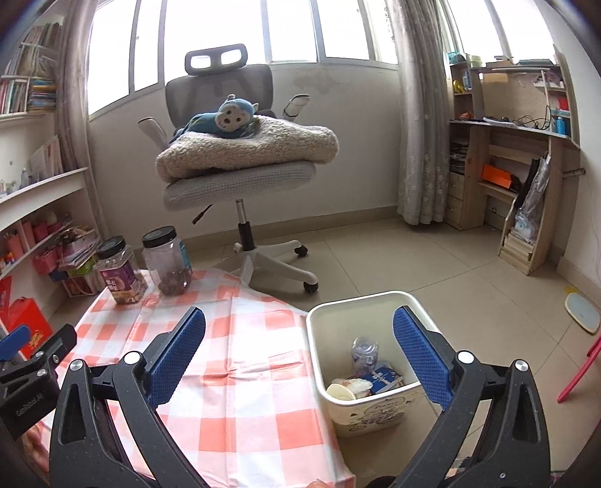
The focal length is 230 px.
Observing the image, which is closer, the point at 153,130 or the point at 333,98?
the point at 153,130

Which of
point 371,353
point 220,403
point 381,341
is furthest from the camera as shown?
point 381,341

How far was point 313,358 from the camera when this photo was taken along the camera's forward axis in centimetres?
33.3

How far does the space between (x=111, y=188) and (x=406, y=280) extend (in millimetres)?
1748

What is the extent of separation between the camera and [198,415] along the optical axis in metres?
0.242

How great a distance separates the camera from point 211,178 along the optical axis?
0.571 meters

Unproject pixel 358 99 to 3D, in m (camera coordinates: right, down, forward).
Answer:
(0.358, -0.907, 1.201)

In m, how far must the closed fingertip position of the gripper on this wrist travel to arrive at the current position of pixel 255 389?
0.248

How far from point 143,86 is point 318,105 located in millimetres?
1120

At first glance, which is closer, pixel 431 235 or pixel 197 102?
pixel 197 102

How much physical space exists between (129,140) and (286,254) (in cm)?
120.1

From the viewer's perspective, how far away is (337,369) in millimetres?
513

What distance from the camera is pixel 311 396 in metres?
0.274

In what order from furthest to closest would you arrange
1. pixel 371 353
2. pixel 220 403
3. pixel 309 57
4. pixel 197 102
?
pixel 309 57 → pixel 197 102 → pixel 371 353 → pixel 220 403

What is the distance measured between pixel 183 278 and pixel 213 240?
0.899 m

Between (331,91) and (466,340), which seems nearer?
(466,340)

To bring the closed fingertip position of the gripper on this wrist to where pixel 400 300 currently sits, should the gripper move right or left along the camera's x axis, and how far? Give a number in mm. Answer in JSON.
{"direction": "right", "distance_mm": 210}

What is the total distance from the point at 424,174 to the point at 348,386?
1.217 meters

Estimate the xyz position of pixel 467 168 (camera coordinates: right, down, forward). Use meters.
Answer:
(1.025, -0.473, 1.093)

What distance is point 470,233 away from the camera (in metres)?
1.215

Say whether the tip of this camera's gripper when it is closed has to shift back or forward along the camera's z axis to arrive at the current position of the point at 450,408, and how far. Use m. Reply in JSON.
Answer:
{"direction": "back", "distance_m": 0.087}

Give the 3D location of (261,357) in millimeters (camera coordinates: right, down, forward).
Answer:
(-64, 185, 345)

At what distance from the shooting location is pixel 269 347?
0.364 meters

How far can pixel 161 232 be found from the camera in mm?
500

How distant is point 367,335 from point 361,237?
900 millimetres

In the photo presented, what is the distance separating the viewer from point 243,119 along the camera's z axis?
59.7 centimetres

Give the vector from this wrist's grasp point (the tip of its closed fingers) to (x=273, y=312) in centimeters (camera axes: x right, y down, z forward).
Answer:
(-5.5, 9.7, 32.1)
